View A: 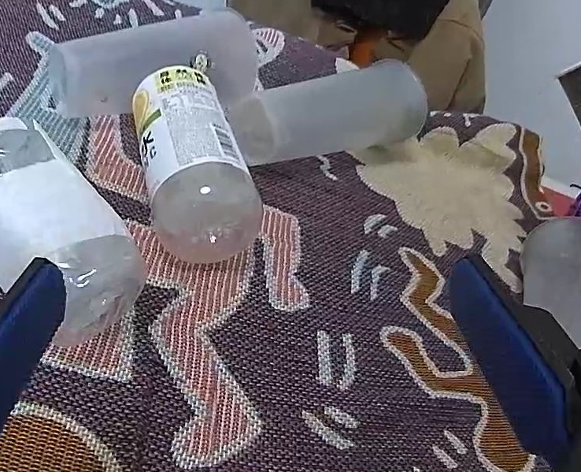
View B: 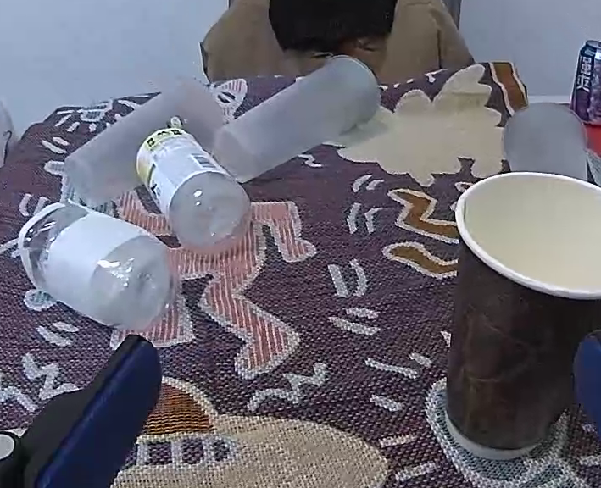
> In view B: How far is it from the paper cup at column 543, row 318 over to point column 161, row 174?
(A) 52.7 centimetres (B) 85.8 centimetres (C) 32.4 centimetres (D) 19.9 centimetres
C
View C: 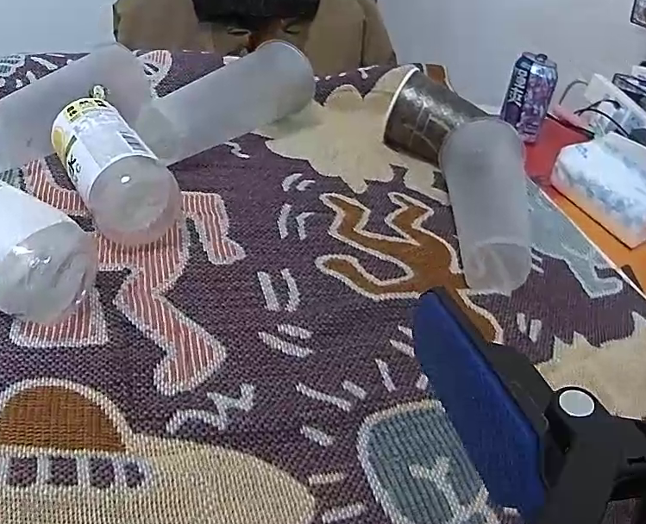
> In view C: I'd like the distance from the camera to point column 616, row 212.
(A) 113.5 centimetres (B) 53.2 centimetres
B
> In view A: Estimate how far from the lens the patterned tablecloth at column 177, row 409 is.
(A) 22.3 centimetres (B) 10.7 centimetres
A
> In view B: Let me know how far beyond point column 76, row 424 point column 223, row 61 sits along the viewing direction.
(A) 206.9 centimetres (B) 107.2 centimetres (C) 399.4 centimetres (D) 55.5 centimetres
B
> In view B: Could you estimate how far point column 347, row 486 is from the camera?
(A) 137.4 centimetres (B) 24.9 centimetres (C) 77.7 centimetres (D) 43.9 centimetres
B
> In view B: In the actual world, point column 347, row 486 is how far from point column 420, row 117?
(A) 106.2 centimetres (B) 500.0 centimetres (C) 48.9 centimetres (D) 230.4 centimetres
C
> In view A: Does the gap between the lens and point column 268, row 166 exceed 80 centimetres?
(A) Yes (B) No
B
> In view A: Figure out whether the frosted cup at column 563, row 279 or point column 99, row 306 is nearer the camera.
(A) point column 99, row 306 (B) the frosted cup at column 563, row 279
A
